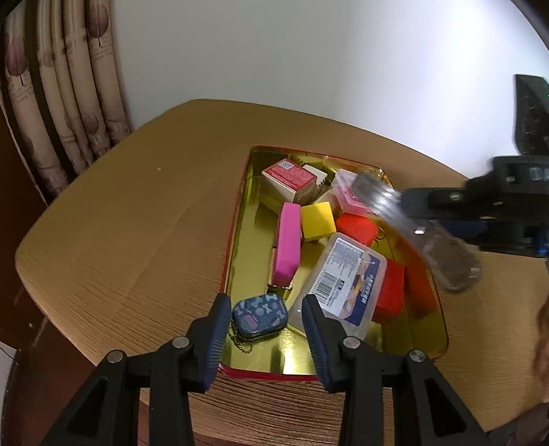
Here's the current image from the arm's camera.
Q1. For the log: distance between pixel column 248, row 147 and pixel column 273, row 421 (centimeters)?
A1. 36.1 centimeters

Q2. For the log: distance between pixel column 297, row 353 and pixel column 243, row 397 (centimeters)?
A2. 5.5 centimeters

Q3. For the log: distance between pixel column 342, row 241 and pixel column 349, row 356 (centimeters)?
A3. 12.8 centimeters

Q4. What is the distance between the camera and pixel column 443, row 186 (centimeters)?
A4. 37.5 centimeters

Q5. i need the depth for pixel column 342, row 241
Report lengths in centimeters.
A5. 18.8 centimeters

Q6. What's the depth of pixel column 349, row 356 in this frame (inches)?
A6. 2.6 inches

